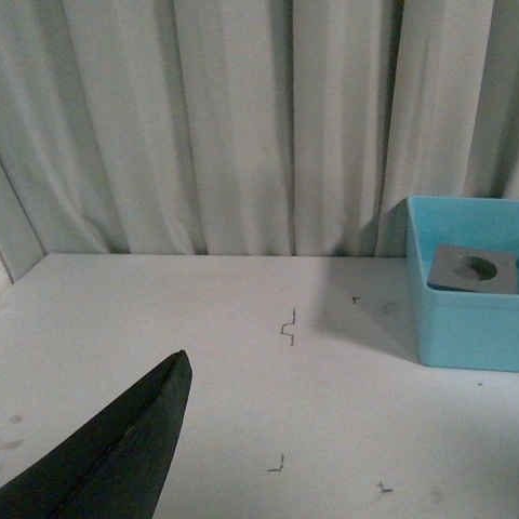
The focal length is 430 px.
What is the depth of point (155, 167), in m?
0.569
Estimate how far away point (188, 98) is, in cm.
52.4
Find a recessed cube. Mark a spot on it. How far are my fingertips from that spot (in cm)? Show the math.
Where the fingertips would meet: pixel (355, 356), depth ≈ 10.2 cm
Recessed cube: pixel (465, 269), depth ≈ 48.4 cm
Ahead = object depth − fingertip depth = 48.4 − 10.2 = 38.2 cm
Right of the fingertips ≈ 15.7 cm
Down from the fingertips ≈ -1.7 cm
Total distance = √(ahead² + right² + down²) = √(38.2² + 15.7² + (-1.7)²) = 41.3 cm
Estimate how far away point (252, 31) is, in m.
0.487
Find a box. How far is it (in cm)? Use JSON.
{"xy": [506, 332], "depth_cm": 42.2}
